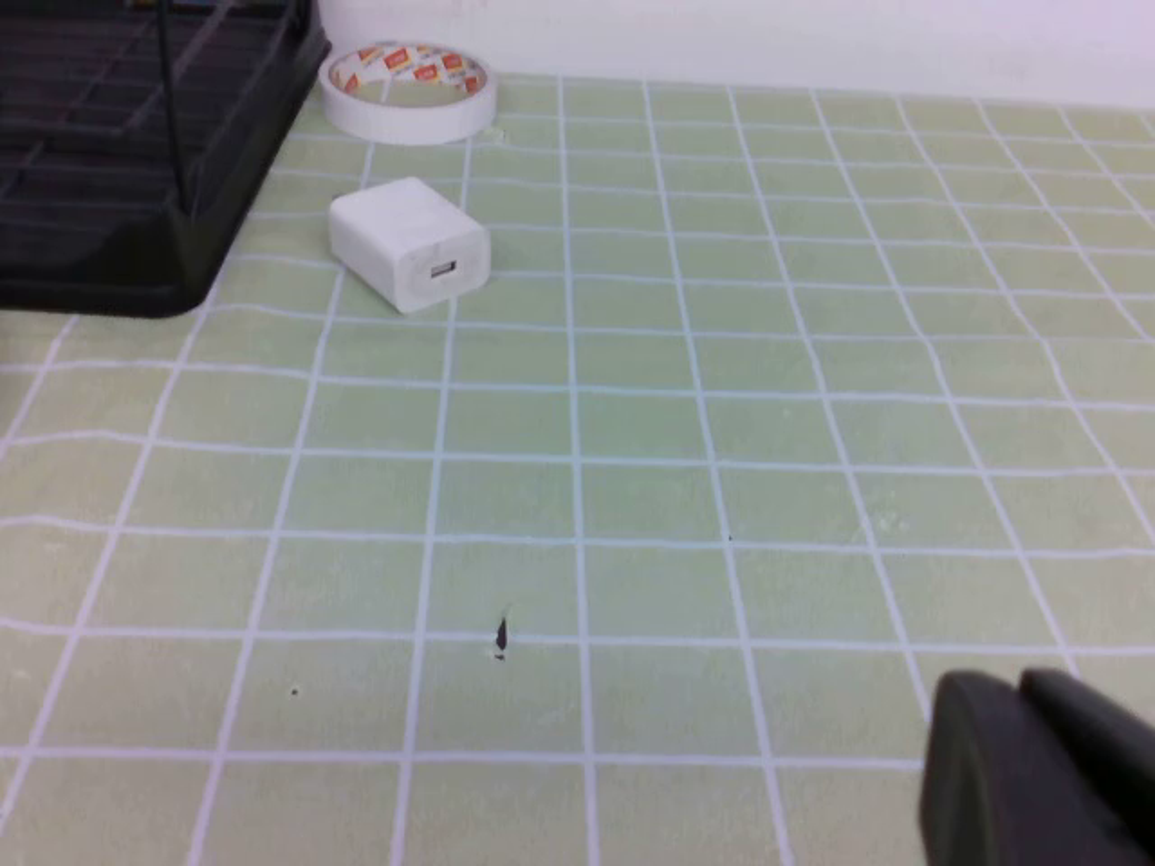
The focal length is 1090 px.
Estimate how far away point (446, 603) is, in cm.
33.5
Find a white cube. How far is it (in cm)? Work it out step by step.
Location: (399, 235)
Edge pixels: (353, 193), (467, 291)
Apparent size = √((467 − 353)² + (291 − 193)²) = 150 px
Real size ≈ 6.3 cm
Distance from the camera = focal length × real size / apparent size = 1090 × 6.3 / 150 = 45.8 cm
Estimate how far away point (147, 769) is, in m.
0.286
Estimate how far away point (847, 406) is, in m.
0.424
